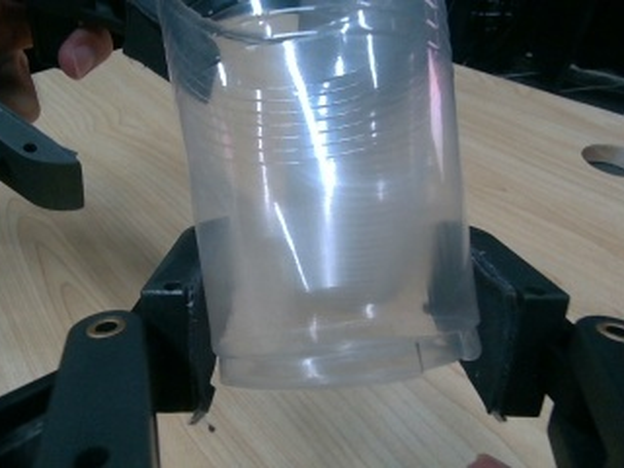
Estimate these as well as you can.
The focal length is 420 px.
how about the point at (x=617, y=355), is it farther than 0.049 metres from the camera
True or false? True
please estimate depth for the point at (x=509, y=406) Around 0.079 metres
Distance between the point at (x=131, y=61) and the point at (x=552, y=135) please Around 0.478 metres
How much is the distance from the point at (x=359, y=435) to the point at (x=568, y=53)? Around 1.715 metres
